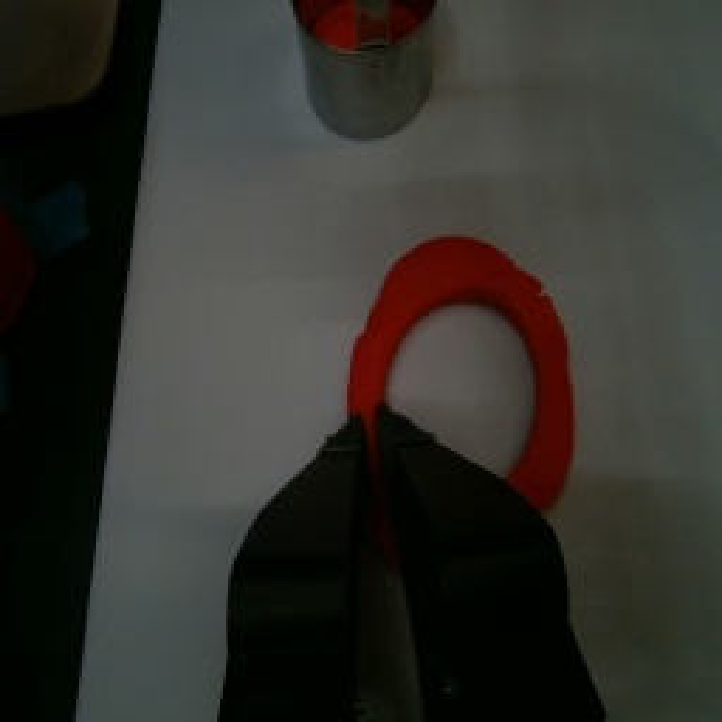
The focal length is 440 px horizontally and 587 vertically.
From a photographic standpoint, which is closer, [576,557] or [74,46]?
[576,557]

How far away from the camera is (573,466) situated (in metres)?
0.146

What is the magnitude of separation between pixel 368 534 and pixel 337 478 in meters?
0.042

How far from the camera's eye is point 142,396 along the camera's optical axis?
16.1cm

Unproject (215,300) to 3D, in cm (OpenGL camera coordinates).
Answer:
(-5.5, 1.8, -16.8)

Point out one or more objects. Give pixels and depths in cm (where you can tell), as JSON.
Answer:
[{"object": "dough ring", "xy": [548, 382]}, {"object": "white board", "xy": [227, 283], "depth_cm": 16.9}]

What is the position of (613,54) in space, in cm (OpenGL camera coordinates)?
(10.7, 9.8, -18.4)

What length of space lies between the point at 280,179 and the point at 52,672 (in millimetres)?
153

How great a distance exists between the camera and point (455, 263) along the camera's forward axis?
0.518 ft

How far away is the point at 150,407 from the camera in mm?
160

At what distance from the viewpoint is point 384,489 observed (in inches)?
5.18

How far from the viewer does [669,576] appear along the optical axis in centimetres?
13.6

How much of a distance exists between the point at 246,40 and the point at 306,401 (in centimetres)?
13.0

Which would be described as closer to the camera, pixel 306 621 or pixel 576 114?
pixel 306 621

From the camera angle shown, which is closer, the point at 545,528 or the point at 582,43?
the point at 545,528

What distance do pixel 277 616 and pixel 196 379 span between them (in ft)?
0.347

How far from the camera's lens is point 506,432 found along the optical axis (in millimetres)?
149

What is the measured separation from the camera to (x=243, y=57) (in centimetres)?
19.5
